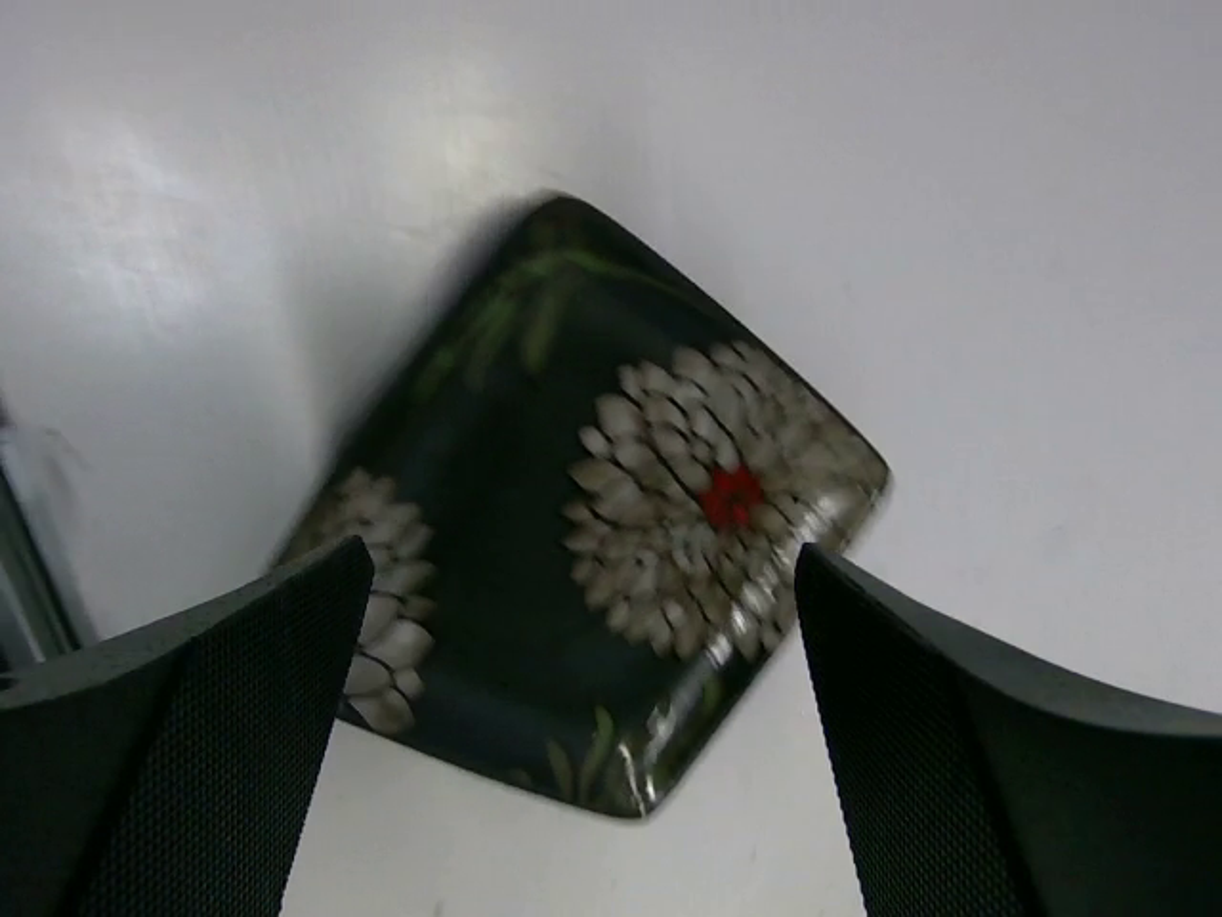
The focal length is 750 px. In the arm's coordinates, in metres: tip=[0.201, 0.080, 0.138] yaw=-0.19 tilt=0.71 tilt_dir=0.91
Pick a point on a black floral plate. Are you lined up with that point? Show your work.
Black floral plate: pixel (592, 478)
Spot straight below the gripper: (472, 432)
Error right in the image ≈ 0.044 m
Error up in the image ≈ -0.021 m
Image right, in the arm's axes = (cos(yaw), sin(yaw)) = (cos(-0.19), sin(-0.19)) = (0.982, -0.189)
Image up, in the arm's axes = (-sin(yaw), cos(yaw)) = (0.189, 0.982)
Move = error right × image right + error up × image up = 0.044 × (0.982, -0.189) + (-0.021) × (0.189, 0.982) = (0.039, -0.029) m
Target = tip + move = (0.201, 0.080) + (0.039, -0.029) = (0.240, 0.051) m
Distance to move = √(0.039² + (-0.029)²) = 0.049 m
Lined up (within 0.02 m)? 0.049 ≥ 0.02, so no
